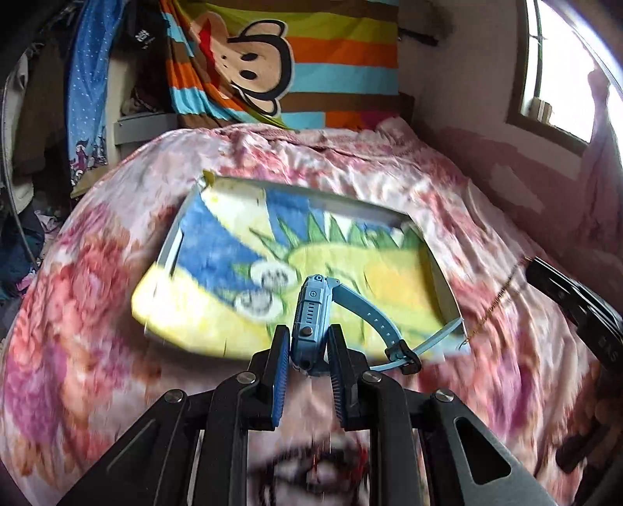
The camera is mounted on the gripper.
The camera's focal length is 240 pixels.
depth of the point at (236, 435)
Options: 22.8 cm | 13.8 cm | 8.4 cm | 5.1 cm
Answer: 5.1 cm
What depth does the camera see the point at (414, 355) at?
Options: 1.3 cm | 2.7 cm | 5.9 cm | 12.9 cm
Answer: 12.9 cm
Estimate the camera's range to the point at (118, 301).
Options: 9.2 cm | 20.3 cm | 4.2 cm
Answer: 20.3 cm
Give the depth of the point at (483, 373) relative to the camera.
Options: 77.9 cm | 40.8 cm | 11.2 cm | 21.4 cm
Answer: 21.4 cm
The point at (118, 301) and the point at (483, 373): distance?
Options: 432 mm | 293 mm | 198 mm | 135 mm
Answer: 432 mm
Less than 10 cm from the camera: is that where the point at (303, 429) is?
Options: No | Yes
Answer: No
